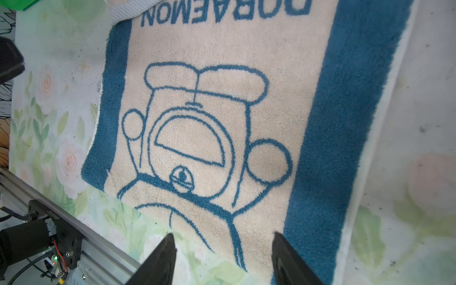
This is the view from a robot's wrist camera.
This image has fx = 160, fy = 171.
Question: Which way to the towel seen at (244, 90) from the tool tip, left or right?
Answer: right

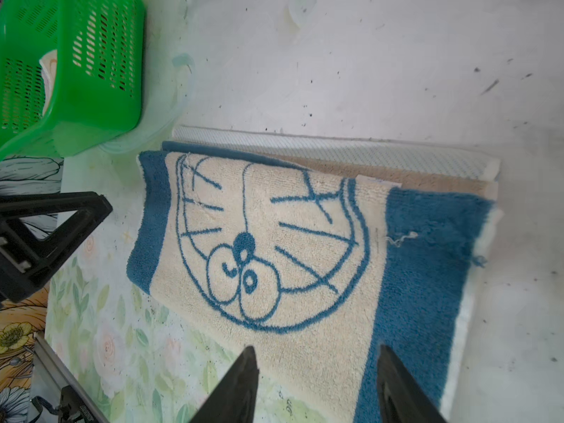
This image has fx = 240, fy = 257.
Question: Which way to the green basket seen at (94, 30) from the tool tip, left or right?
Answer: left

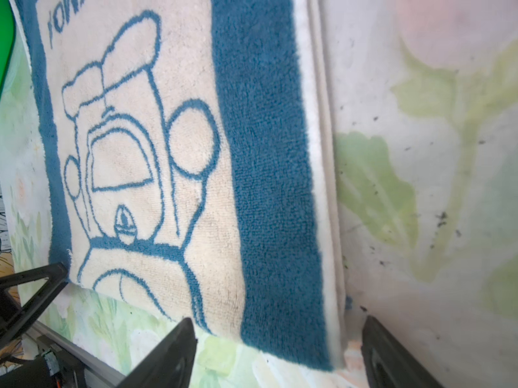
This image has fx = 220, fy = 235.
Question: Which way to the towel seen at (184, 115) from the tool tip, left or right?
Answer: left

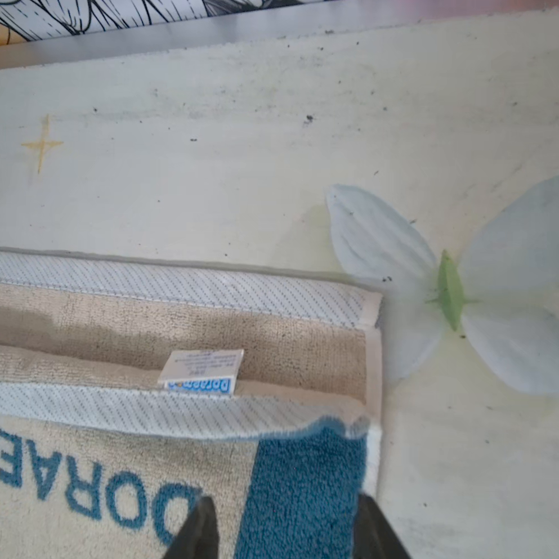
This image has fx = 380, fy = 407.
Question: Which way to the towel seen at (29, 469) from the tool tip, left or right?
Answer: left

